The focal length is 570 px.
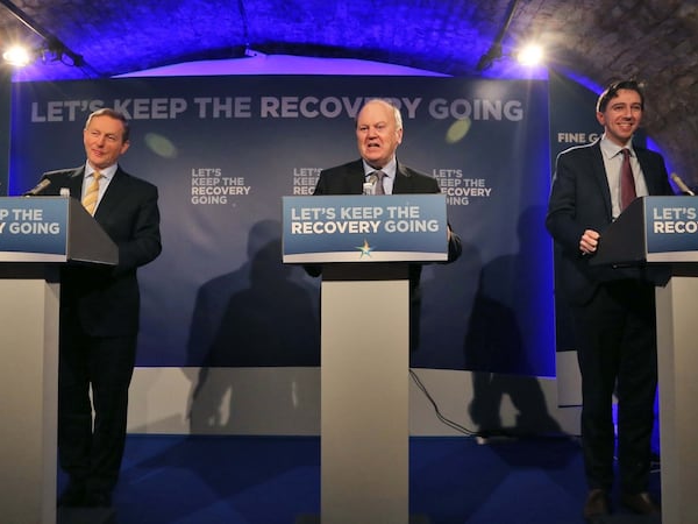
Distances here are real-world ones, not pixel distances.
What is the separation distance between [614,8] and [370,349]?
8.69 feet

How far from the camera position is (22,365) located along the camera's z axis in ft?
6.06

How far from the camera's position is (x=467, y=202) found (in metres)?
3.93

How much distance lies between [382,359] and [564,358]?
2269 mm

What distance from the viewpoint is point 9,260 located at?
1.71 m

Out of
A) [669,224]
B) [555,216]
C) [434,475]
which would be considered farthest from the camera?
[434,475]

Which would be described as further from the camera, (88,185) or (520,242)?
(520,242)

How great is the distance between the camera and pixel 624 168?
2.36 metres

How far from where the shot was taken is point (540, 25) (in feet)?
11.8

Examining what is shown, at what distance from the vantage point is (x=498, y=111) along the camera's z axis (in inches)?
156

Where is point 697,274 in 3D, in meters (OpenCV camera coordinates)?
(1.08, 0.04, 1.77)

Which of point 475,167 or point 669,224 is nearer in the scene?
point 669,224

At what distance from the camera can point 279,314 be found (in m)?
3.92

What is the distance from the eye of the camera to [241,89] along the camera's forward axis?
4038 millimetres

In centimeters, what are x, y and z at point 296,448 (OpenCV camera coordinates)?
(-33, 116, 355)

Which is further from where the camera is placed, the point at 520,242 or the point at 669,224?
the point at 520,242

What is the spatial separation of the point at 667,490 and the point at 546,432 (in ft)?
6.92

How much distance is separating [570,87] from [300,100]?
187cm

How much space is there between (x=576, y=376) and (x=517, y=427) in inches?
21.2

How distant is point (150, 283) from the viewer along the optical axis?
156 inches

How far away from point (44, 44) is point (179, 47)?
88 cm

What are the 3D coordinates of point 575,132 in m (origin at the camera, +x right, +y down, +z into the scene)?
(1.54, -0.88, 3.87)

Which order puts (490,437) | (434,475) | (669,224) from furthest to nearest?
(490,437), (434,475), (669,224)
